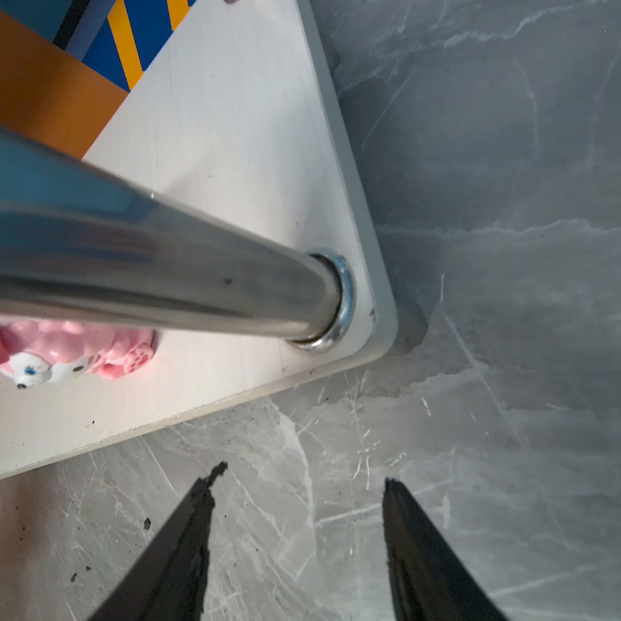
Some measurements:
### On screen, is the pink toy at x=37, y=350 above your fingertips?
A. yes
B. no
A

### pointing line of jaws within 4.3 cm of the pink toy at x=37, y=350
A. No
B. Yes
A

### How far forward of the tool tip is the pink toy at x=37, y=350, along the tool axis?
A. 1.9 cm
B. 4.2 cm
B

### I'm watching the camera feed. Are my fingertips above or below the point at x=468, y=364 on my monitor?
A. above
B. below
B

